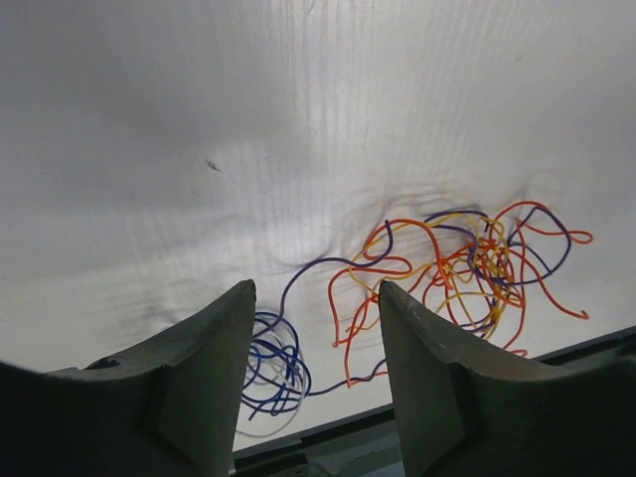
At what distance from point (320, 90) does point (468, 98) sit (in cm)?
6.8

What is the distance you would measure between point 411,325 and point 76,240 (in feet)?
0.44

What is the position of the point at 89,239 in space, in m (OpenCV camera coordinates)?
(-0.092, -0.002, 0.155)

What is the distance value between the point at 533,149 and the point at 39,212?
22.4 cm

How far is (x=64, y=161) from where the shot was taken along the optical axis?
13.2 cm

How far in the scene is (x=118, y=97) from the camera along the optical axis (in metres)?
0.12

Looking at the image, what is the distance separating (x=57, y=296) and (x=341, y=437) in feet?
0.97

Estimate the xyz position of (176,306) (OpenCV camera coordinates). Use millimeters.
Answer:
(-72, 31, 194)

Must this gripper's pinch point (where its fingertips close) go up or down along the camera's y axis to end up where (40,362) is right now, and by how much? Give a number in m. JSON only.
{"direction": "down", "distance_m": 0.041}

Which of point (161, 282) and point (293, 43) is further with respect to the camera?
point (161, 282)

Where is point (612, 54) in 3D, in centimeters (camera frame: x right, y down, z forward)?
(13.2, -8.6, 17.5)

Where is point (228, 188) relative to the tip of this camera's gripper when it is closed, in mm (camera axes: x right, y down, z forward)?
(-36, -40, 9)

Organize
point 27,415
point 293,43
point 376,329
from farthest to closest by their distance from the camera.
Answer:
point 376,329
point 293,43
point 27,415

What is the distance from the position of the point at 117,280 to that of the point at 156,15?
0.11 m

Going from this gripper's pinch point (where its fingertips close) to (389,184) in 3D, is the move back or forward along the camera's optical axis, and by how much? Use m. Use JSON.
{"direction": "forward", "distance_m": 0.035}

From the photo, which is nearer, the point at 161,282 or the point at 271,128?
the point at 271,128

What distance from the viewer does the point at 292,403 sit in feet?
0.98

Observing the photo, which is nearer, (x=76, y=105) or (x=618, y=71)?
(x=76, y=105)

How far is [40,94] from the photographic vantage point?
4.62 inches

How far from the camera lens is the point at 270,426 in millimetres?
316

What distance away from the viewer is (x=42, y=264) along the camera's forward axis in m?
0.15

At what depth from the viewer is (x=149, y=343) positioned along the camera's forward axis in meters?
0.09

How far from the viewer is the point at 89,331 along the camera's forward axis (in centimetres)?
18.6

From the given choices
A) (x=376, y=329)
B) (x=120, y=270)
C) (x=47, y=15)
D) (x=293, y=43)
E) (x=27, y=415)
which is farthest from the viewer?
(x=376, y=329)

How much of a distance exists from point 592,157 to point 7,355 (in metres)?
0.32

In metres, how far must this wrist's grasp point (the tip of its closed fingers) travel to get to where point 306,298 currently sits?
0.07

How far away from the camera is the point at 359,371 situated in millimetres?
300
